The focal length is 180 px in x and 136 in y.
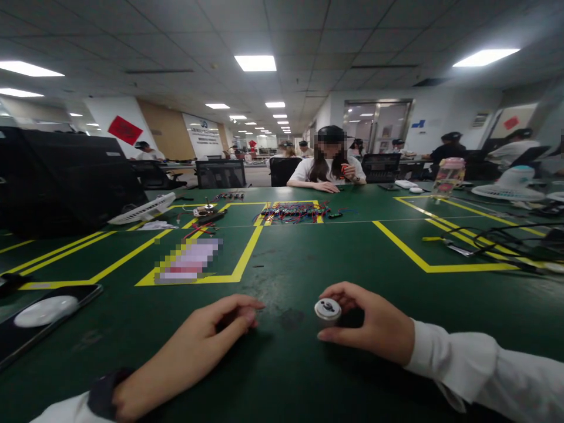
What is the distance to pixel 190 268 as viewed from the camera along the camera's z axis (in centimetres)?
39.9

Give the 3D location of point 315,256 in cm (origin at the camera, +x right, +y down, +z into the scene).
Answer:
(7.8, 13.6, 41.1)

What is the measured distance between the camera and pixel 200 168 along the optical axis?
6.404ft

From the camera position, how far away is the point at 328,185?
3.151 feet

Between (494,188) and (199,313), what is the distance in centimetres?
119.8

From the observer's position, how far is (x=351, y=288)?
231mm

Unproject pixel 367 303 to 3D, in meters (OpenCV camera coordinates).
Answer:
(0.103, 0.146, 0.210)

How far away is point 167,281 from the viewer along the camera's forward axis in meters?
0.369

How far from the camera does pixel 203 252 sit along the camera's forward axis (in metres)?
0.439

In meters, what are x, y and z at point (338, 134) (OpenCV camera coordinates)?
(0.346, -0.618, 1.061)

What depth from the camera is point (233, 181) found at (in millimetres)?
4054

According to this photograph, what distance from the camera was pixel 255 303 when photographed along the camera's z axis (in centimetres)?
24.3

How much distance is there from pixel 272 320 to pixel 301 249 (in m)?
0.207

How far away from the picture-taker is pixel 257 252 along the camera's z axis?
17.61 inches
